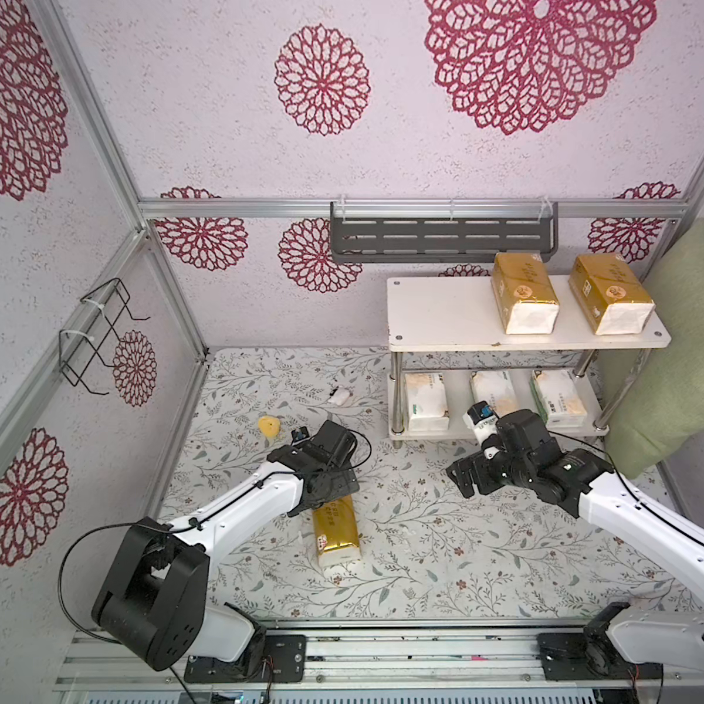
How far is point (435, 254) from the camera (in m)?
0.956
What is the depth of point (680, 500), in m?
1.003
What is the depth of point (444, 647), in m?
0.778
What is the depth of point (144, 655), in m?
0.423
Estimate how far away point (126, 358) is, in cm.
94.2
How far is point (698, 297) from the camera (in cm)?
82.0
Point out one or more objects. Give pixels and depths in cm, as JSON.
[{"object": "gold tissue pack", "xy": [526, 294], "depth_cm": 72.7}, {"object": "gold tissue pack", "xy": [613, 300], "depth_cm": 72.1}, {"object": "metal base rail", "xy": [474, 662], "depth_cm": 76.5}]
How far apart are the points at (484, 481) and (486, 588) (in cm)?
25.0
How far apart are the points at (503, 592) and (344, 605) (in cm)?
30.1
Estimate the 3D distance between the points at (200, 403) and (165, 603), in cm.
77.2
